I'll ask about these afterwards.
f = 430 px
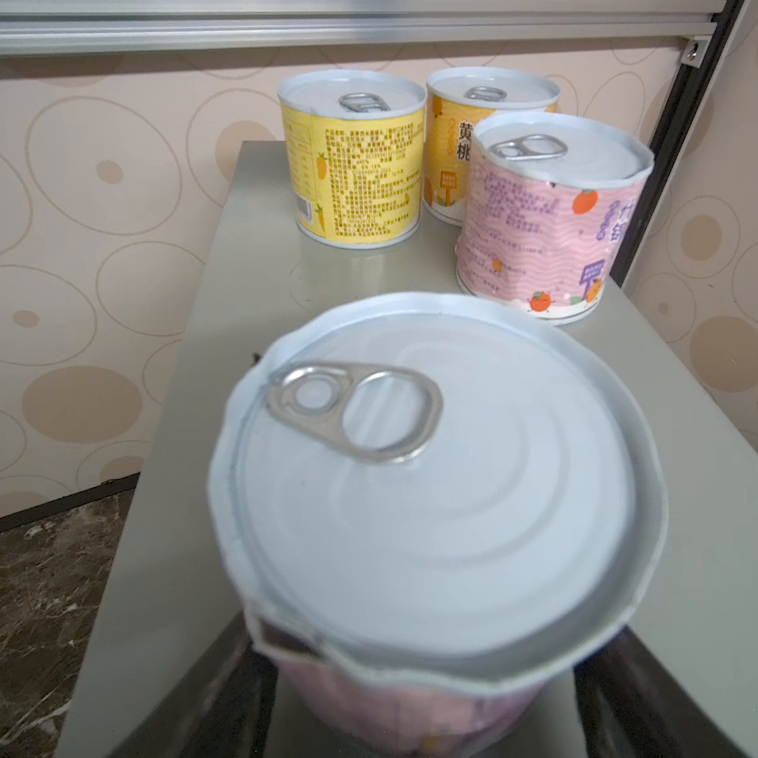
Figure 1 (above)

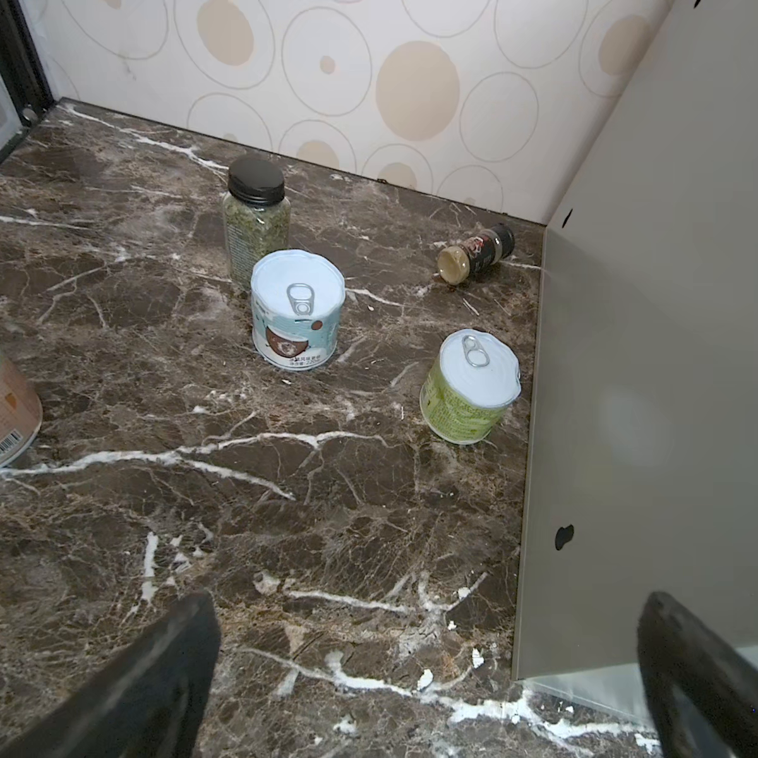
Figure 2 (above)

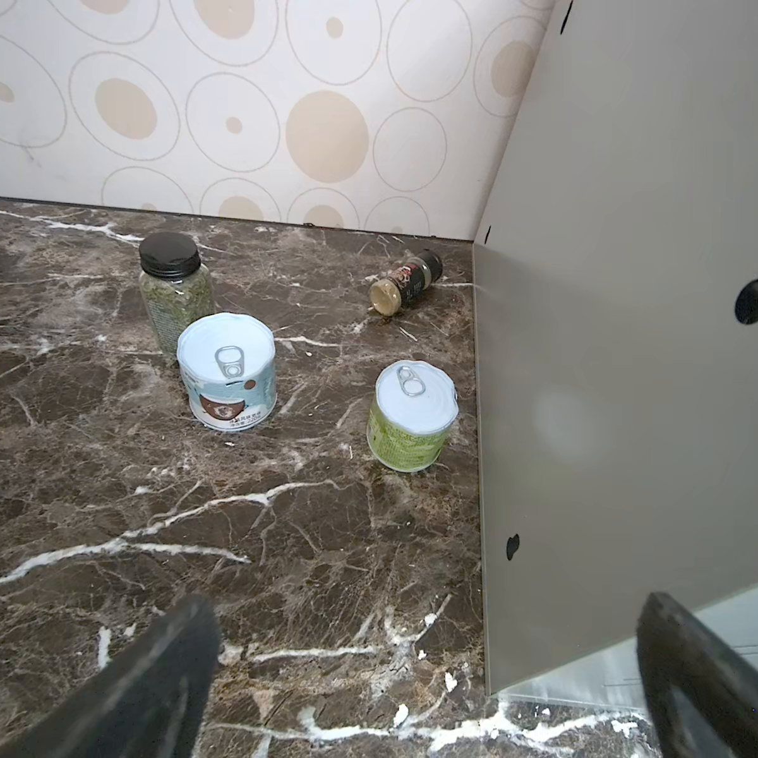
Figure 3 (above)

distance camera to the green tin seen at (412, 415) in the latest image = 35.6cm
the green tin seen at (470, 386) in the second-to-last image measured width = 7.0cm
